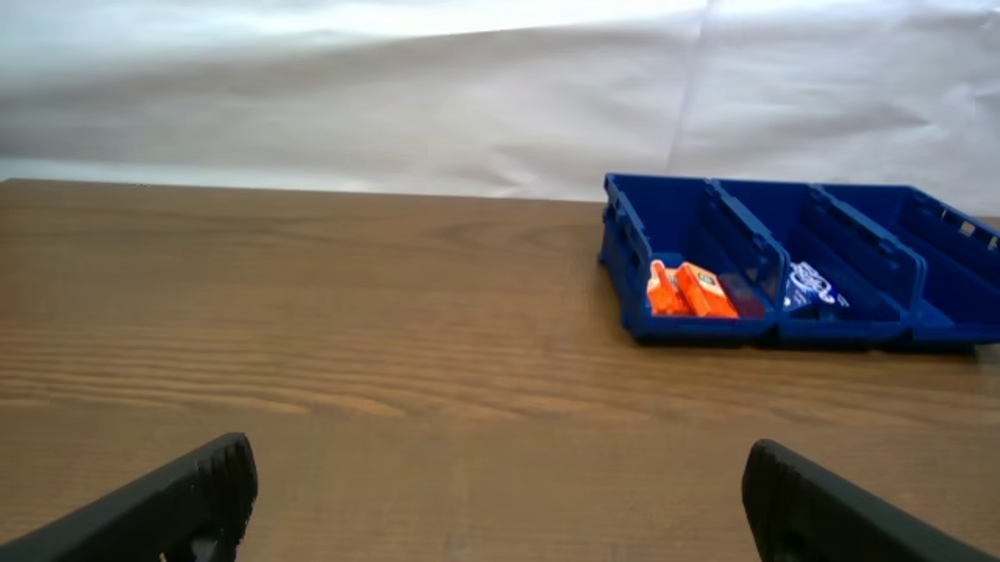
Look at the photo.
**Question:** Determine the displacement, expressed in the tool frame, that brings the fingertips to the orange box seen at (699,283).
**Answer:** Right 14.3 centimeters, down 10.0 centimeters, forward 28.7 centimeters.

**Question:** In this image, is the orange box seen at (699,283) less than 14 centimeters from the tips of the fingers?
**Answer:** No.

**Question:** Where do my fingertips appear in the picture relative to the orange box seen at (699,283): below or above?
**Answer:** Below.

